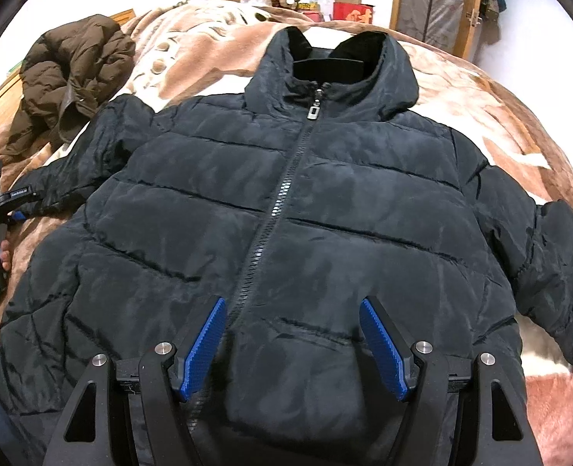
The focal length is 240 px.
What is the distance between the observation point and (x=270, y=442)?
9.1cm

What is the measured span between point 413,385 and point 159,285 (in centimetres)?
16.6

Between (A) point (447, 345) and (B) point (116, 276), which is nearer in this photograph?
(A) point (447, 345)

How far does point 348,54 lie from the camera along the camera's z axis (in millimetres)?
322

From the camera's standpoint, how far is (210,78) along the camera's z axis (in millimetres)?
437

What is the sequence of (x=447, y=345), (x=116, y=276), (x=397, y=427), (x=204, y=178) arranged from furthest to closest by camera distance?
(x=204, y=178) > (x=116, y=276) > (x=447, y=345) > (x=397, y=427)

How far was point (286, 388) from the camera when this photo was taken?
11.1 centimetres

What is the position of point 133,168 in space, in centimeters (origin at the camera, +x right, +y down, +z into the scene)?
(-17.2, -7.4, 22.1)

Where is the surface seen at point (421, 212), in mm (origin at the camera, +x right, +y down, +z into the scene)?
(113, -18, 177)

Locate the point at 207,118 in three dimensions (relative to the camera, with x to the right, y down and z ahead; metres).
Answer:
(-0.100, -0.145, 0.264)

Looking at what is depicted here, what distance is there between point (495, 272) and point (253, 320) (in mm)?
204

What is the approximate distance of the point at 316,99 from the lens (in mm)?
262

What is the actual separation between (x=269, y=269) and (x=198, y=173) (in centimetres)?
12.0

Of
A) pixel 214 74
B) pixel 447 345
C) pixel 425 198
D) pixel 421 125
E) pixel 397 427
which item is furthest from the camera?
pixel 214 74

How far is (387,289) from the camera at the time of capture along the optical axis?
0.473ft

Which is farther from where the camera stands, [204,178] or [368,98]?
[368,98]

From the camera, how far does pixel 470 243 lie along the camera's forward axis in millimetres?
159

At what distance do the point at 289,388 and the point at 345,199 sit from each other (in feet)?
0.479

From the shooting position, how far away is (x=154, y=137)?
240mm

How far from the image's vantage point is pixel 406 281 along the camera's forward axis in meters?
0.146

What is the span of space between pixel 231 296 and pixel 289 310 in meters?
0.040

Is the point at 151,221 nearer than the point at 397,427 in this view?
No

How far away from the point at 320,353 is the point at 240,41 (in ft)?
2.176
